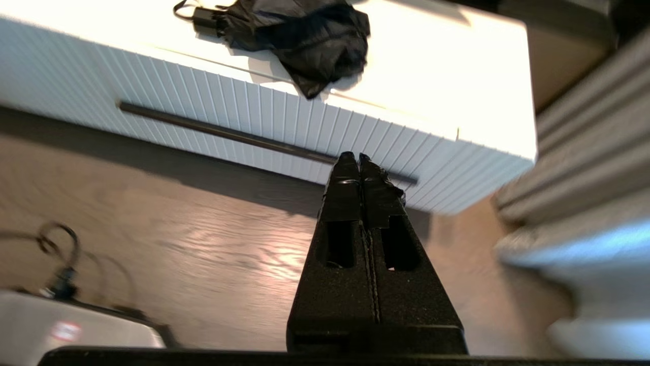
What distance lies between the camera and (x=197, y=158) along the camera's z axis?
87.8cm

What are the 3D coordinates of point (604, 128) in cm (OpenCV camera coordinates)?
(57.3, -11.4, 66.9)

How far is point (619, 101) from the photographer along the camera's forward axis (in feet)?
2.211

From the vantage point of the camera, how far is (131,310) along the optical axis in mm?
715

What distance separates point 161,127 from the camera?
675 mm

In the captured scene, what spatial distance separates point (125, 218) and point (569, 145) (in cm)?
106.6

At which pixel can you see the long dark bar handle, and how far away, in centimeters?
(228, 133), 61.6 centimeters

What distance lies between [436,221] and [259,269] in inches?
19.20

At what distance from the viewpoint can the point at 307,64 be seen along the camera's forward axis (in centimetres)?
47.5

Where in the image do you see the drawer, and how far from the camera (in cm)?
(244, 109), 56.0 cm

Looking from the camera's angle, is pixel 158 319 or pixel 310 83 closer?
pixel 310 83

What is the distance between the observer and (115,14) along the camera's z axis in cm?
50.4

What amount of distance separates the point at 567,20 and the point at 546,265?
563mm

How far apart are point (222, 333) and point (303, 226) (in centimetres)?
30.3

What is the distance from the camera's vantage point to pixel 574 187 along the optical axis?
28.16 inches

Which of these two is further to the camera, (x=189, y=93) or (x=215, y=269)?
(x=215, y=269)

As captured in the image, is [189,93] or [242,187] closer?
[189,93]

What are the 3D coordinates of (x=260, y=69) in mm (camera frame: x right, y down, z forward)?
(-104, -178, 508)

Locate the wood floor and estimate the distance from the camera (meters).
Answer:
[203,244], 0.792 meters

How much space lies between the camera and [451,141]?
1.695ft
